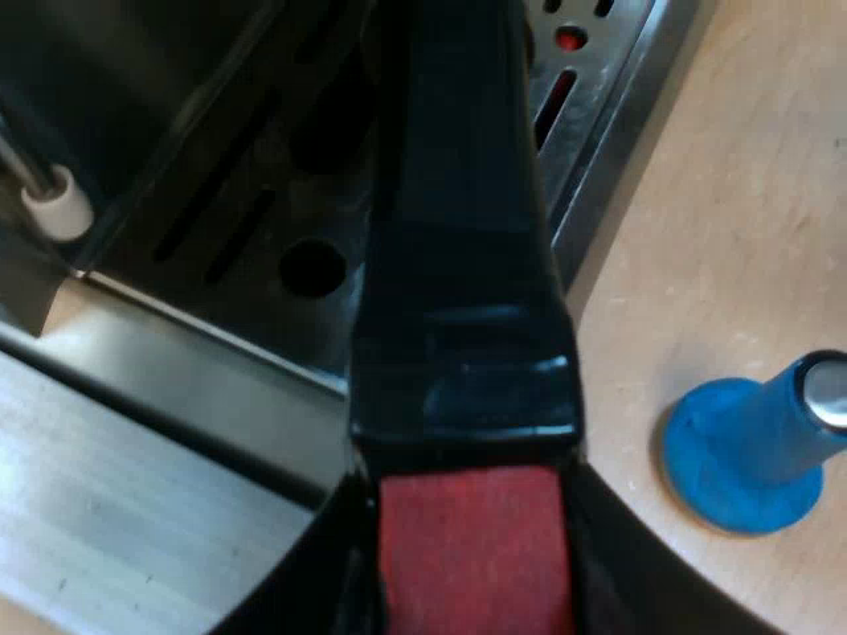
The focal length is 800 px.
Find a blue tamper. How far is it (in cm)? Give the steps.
Pixel: (755, 443)
Endpoints: (745, 379), (787, 525)
Size in pixels = √((787 - 745)² + (525 - 379)²) = 152 px
Real size ≈ 4.7 cm
Distance from the camera = focal length × real size / size in pixels = 800 × 4.7 / 152 = 24.7 cm
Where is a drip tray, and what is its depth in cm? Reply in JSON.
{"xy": [602, 80], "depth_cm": 25.8}
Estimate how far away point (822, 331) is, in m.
0.290
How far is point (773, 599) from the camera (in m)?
0.251
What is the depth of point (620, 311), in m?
0.289
